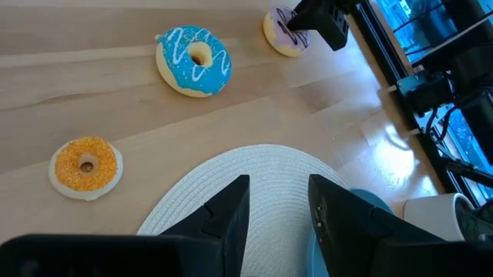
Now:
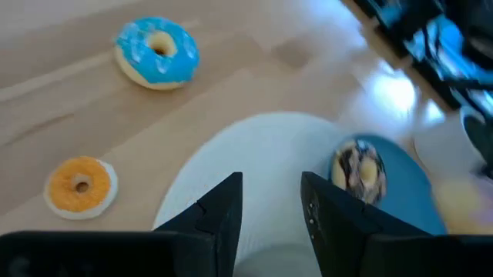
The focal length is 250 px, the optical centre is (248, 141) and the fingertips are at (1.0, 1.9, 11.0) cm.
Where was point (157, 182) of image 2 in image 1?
[158, 182]
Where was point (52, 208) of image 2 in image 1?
[53, 179]
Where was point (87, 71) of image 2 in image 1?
[124, 58]
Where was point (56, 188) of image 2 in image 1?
[63, 162]
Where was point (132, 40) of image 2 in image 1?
[174, 42]
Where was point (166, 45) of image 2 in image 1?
[204, 56]
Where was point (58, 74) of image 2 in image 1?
[94, 53]
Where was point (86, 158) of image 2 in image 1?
[99, 139]
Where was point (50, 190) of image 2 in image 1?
[57, 162]
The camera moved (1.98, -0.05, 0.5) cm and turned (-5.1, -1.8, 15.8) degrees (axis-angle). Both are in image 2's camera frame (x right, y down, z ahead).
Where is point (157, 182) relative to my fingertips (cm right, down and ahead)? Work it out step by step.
Match in image 1: (158, 182)
Lens distortion: small
Without the rotation = (158, 182) rotated by (5.1, 1.8, -15.8) degrees = (179, 181)
Shift in x = 179 − 157 = 22 px
Pixels from centre = 179 − 248 = -69 px
Depth = (focal length × move right − pixels from centre × move ahead) ÷ shift = (250 × 1.98 − (-69) × 0.5) ÷ 22 = (495 − (-34.5)) ÷ 22 = 529.5 ÷ 22 = 24.1 cm
Right of the camera = (x − centre x) × depth ÷ focal length = (157 − 248) × 24.1 ÷ 250 = -8.8 cm
Down from the camera = (y − centre y) × depth ÷ focal length = (182 − 141) × 24.1 ÷ 250 = 4.0 cm
From the fingertips = (right, down, depth) − fingertips = (-8.8, 4.0, 24.1) − (1.0, 1.9, 11.0) = (-9.8, 2.1, 13.1) cm
Between the fingers? no
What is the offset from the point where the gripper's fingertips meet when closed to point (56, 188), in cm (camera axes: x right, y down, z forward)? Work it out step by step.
Match in image 1: (63, 162)
Lens distortion: small
Without the rotation = (63, 162) rotated by (5.1, 1.8, -15.8) degrees = (86, 187)
Shift in x = 86 − 56 = 30 px
Pixels from centre = 86 − 248 = -162 px
Depth = (focal length × move right − pixels from centre × move ahead) ÷ shift = (250 × 1.98 − (-162) × 0.5) ÷ 30 = (495 − (-81)) ÷ 30 = 576 ÷ 30 = 19.2 cm
Right of the camera ≈ -15.0 cm
Down from the camera ≈ 3.7 cm
From the fingertips = (right, down, depth) − fingertips = (-15.0, 3.7, 19.2) − (1.0, 1.9, 11.0) = (-16.0, 1.8, 8.2) cm
Between the fingers? no
